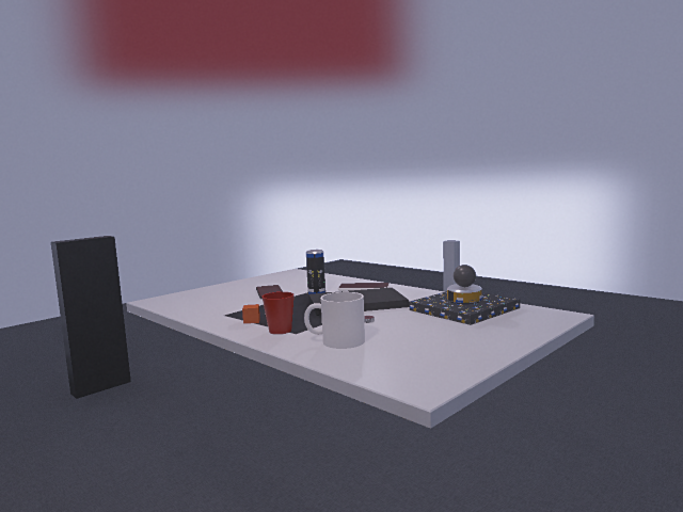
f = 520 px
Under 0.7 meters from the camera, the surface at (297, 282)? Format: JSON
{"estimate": false}
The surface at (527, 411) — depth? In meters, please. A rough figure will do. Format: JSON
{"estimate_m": 2.7}
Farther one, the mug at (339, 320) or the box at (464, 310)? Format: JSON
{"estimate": "box"}
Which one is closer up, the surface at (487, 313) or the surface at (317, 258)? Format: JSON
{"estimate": "surface at (487, 313)"}
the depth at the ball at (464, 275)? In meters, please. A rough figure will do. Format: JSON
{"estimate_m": 1.3}
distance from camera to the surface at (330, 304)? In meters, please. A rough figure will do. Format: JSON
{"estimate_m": 1.0}
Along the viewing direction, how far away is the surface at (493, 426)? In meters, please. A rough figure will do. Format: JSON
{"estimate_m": 2.6}
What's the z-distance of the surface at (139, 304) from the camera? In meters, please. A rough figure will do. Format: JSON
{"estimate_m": 1.5}
